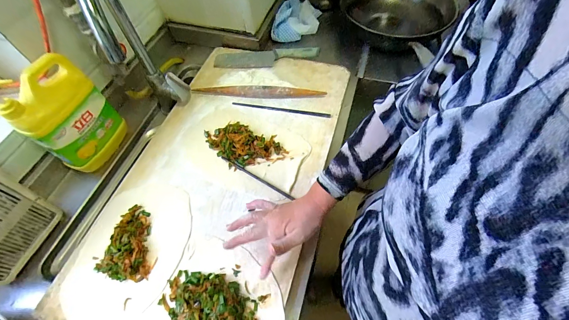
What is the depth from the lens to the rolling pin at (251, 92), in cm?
66.8
